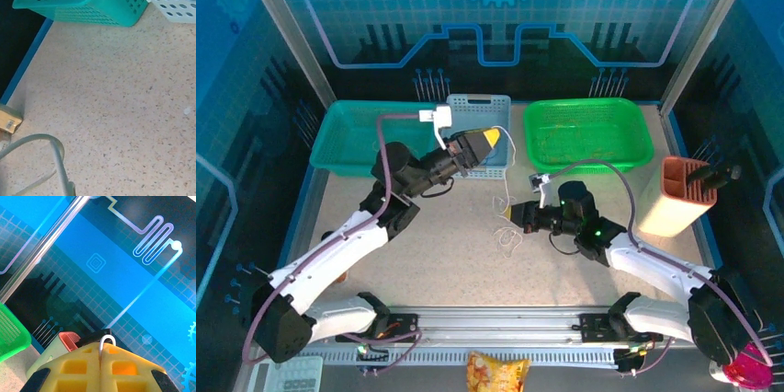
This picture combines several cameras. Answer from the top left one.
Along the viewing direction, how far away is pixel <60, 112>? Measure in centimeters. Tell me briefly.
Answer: Around 44.9 centimetres.
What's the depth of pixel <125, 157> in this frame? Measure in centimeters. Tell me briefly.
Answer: About 31.2 centimetres from the camera.
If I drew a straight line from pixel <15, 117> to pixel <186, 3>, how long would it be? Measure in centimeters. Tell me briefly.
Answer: It comes to 37.1 centimetres.
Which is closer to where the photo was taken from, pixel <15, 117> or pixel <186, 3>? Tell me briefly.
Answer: Pixel <186, 3> is nearer the lens.
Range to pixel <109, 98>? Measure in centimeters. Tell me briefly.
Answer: The depth is 38.1 centimetres.
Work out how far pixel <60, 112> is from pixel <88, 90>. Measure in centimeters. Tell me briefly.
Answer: approx 6.7 centimetres
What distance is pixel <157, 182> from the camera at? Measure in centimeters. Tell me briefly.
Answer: Close to 27.0 centimetres.
